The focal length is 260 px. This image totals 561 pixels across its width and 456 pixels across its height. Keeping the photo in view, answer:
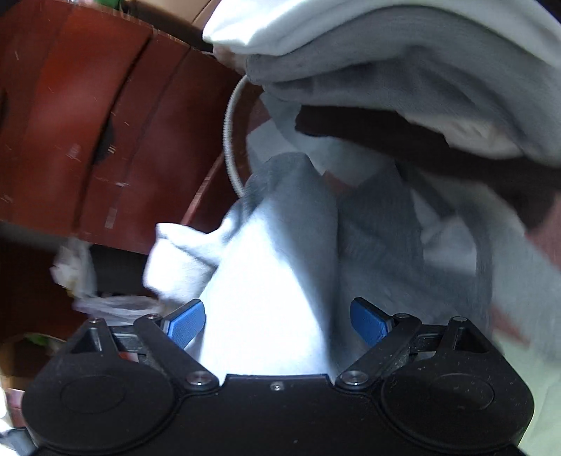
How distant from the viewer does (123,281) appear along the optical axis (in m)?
0.633

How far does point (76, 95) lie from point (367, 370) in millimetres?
413

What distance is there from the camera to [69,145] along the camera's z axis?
267 millimetres

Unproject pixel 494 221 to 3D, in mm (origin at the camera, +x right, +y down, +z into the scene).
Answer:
(208, -21, 184)

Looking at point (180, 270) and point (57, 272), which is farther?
point (57, 272)

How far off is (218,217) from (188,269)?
25.3 cm

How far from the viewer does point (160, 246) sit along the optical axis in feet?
0.782

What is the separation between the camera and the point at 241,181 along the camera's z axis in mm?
359

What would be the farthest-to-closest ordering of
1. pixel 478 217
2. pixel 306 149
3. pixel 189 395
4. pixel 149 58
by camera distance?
pixel 306 149 → pixel 149 58 → pixel 478 217 → pixel 189 395

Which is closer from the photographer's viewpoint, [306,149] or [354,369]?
[354,369]

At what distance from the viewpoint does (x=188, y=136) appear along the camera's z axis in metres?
0.364

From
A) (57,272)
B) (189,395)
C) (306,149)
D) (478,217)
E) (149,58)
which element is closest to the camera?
(189,395)

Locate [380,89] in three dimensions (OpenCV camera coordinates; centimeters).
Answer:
(6.4, -9.4, 13.1)

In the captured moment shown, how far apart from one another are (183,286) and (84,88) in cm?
30.2

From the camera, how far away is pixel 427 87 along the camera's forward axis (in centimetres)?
9.7

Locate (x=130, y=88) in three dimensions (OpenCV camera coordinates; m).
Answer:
(-0.200, -0.214, 0.275)

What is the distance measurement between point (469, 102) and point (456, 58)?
2.8 cm

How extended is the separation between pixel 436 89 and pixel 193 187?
1.287ft

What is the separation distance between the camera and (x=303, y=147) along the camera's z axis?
37.8cm

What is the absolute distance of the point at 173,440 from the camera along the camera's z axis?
37 mm

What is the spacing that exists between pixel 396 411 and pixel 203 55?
0.418m

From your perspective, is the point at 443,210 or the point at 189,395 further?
the point at 443,210

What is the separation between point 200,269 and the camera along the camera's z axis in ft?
0.777
